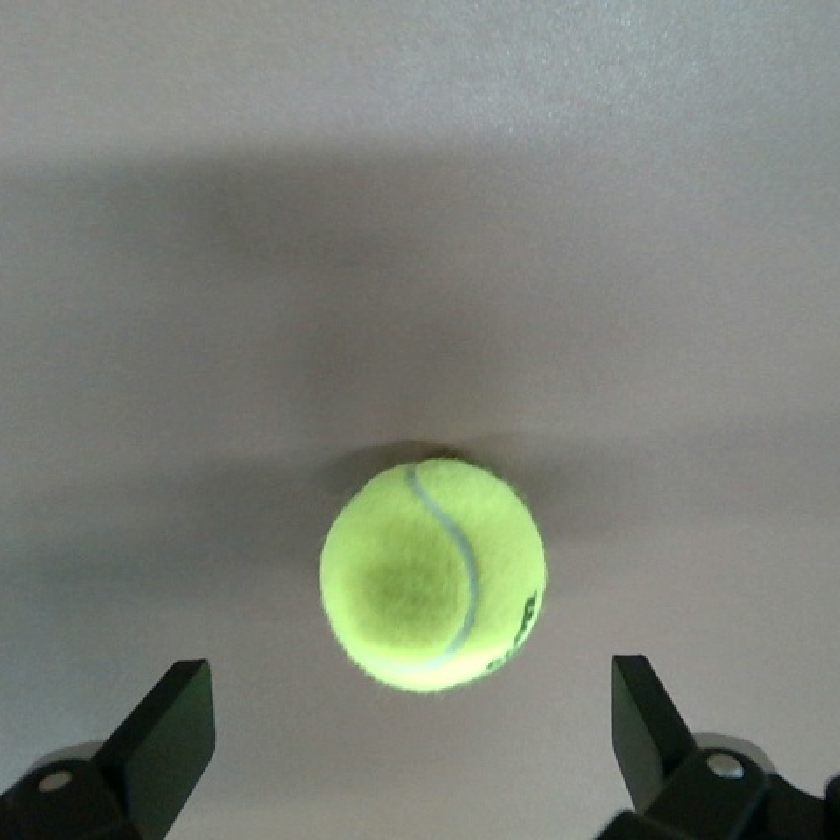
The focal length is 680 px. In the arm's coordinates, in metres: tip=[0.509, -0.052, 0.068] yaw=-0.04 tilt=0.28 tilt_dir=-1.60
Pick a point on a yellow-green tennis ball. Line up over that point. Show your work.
Yellow-green tennis ball: at (431, 555)
Going straight down, the gripper lands at: (415, 624)
Error right in the picture ≈ 0.004 m
Error up in the picture ≈ 0.016 m
Picture right, in the arm's axes = (cos(yaw), sin(yaw)) = (cos(-0.04), sin(-0.04)) = (0.999, -0.040)
Picture up, in the arm's axes = (-sin(yaw), cos(yaw)) = (0.040, 0.999)
Move = error right × picture right + error up × picture up = 0.004 × (0.999, -0.040) + 0.016 × (0.040, 0.999) = (0.005, 0.016) m
Goal = tip + move = (0.509, -0.052) + (0.005, 0.016) = (0.514, -0.036) m
Length of the move = √(0.005² + 0.016²) = 0.017 m
Already lined up (within 0.02 m)? 0.017 < 0.02, so yes
